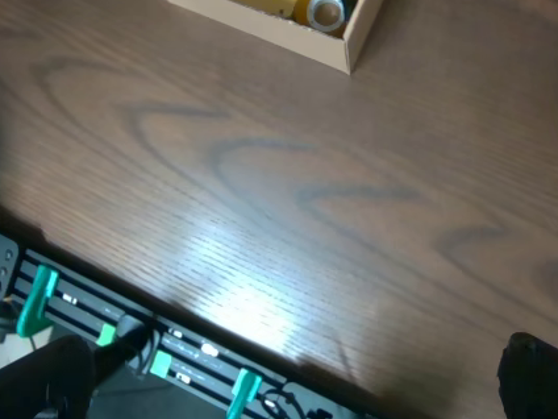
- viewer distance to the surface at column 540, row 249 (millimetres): 374
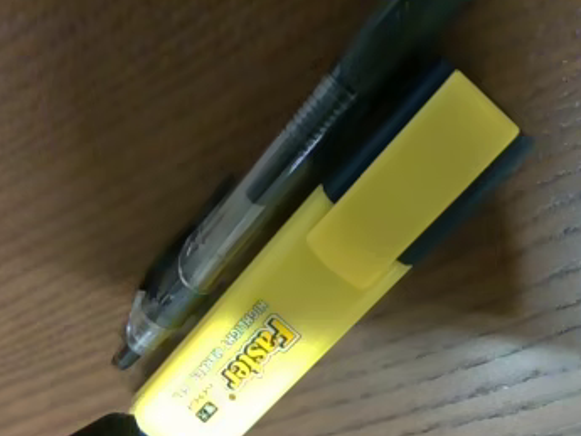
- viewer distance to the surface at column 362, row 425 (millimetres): 133
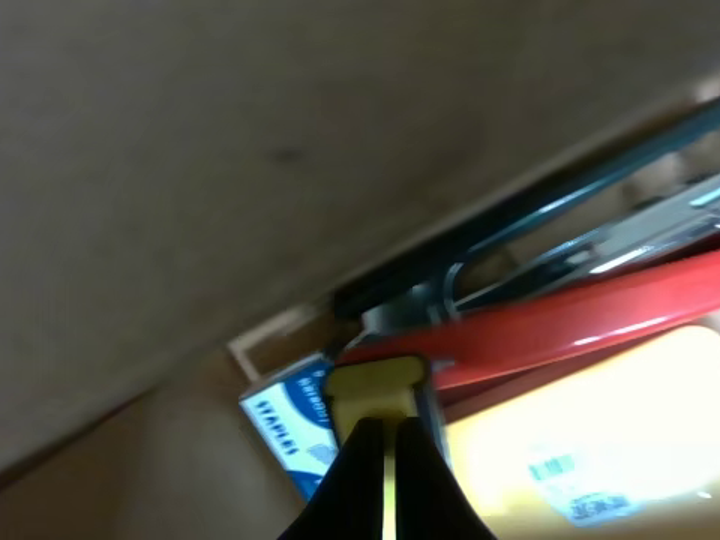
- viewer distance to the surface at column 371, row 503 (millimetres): 67
